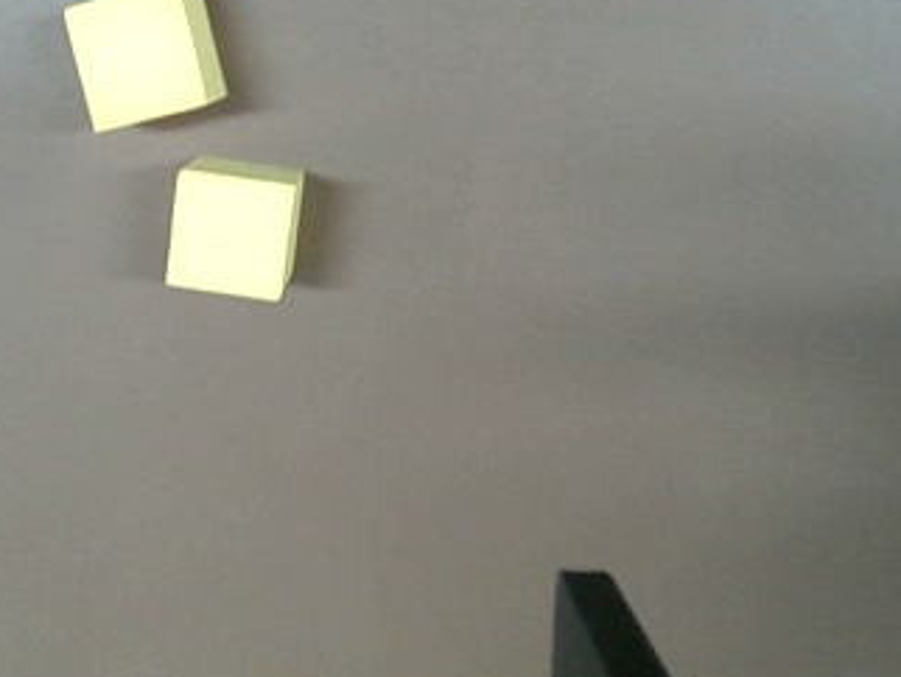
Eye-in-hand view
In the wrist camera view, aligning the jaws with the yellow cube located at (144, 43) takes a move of 70 millimeters left and 115 millimeters up.
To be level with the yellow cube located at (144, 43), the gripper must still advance 386 millimeters.
